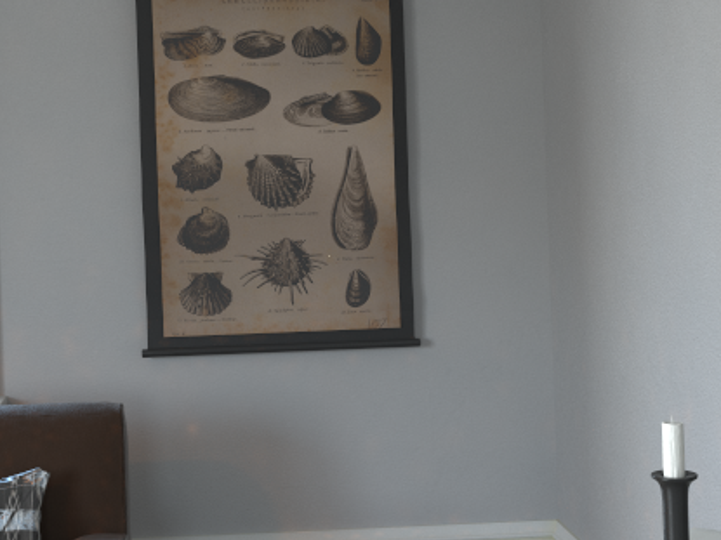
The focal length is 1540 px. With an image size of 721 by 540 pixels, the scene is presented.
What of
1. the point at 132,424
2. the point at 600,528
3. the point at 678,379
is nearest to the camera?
the point at 678,379

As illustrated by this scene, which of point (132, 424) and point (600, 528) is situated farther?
point (132, 424)

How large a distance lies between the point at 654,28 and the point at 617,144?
0.40m

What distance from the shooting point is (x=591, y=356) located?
4099 millimetres

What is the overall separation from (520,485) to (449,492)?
0.68ft

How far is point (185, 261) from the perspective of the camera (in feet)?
14.2

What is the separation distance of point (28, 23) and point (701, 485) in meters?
2.22

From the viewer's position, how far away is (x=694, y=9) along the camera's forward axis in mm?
3170

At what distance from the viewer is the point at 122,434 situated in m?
3.80

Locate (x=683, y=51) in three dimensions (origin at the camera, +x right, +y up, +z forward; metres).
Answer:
(0.67, 0.46, 3.25)

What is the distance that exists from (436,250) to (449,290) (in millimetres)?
120

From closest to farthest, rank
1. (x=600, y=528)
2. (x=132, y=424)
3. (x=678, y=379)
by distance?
(x=678, y=379), (x=600, y=528), (x=132, y=424)

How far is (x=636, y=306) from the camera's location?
12.1 ft

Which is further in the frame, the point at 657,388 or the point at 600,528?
the point at 600,528

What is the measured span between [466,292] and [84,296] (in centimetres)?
109

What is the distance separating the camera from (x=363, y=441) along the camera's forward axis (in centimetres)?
447

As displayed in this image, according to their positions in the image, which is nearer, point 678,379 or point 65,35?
point 678,379

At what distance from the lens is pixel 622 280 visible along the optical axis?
3780mm

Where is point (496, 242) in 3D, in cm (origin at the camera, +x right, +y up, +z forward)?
(39, 8, 448)

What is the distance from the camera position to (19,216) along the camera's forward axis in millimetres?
4309

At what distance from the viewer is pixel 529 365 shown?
4.51m

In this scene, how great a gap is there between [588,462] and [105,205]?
1498 mm

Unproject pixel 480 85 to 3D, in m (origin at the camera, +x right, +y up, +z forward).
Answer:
(0.34, 0.53, 4.44)
